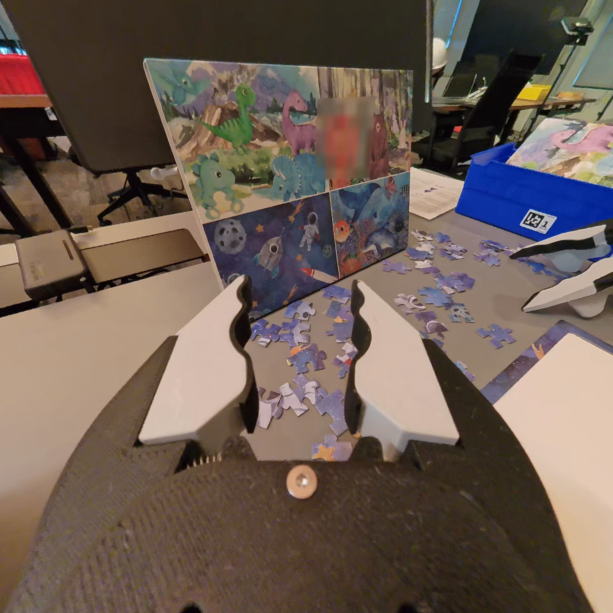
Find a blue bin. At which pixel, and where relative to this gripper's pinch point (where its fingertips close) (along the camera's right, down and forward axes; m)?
(517, 195), offset (0.361, -0.174, 0.287)

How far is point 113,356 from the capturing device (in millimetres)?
246

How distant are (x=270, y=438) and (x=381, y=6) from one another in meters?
0.481

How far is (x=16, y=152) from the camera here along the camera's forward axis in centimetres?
119.6

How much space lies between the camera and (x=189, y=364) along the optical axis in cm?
8.1

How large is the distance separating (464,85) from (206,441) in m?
4.696

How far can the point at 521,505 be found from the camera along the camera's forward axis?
0.166 feet

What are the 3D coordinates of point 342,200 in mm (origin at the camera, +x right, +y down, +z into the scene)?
(43, -127, 310)

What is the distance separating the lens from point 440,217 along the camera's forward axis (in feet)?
1.666

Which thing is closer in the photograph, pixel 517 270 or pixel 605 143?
pixel 517 270

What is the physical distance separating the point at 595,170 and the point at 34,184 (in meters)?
2.161

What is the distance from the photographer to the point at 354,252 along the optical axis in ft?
1.141

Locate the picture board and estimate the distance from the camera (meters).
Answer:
[285,172], 0.257 meters

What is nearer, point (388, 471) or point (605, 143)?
point (388, 471)

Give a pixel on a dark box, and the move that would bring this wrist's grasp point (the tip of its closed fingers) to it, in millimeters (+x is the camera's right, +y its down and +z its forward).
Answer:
(46, 262), offset (-317, -39, 160)

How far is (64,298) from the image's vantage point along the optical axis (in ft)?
1.088

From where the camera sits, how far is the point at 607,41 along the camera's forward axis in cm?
399.0

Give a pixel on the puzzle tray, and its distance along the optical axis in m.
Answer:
[517,371], 0.253 m

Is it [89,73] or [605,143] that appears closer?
[89,73]

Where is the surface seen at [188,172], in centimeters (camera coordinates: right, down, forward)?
(-9.5, -10.8, 20.7)

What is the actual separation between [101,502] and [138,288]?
0.322 metres
